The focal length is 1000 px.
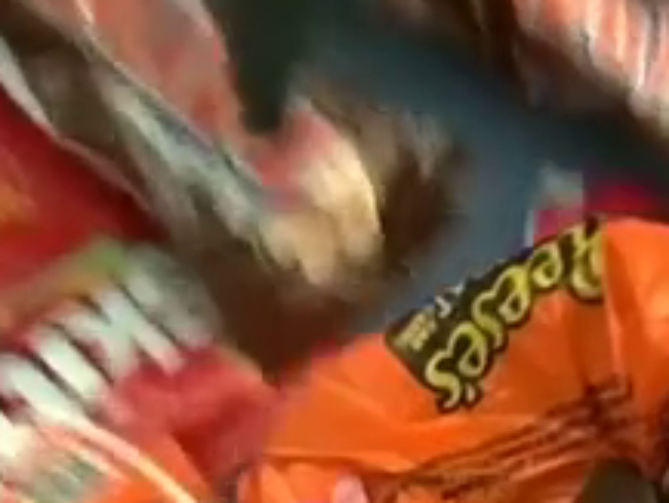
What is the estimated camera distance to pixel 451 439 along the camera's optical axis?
107 millimetres

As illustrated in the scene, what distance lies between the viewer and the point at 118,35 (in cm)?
13.8

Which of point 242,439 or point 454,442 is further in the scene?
point 242,439

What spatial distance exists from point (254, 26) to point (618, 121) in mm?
66

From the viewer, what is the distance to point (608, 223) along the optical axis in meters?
0.102

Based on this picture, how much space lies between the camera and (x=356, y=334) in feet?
0.454

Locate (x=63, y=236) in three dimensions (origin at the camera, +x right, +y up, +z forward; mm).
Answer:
(-33, 2, 139)

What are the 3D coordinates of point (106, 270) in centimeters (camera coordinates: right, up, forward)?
(-2.8, -0.3, 13.8)

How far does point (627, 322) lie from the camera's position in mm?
98

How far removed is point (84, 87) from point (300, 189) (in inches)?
1.22

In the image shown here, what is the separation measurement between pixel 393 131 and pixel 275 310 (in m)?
0.030

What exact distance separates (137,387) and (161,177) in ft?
0.086

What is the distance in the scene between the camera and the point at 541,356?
0.104 metres

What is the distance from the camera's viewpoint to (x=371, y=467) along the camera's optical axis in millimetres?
109

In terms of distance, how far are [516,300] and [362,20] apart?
0.270 feet

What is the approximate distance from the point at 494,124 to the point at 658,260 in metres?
0.071

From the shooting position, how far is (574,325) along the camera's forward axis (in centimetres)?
10.1

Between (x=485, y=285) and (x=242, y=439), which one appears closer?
(x=485, y=285)

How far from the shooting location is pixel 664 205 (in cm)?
15.9

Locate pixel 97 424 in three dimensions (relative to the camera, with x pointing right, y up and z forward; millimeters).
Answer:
(-27, -21, 127)
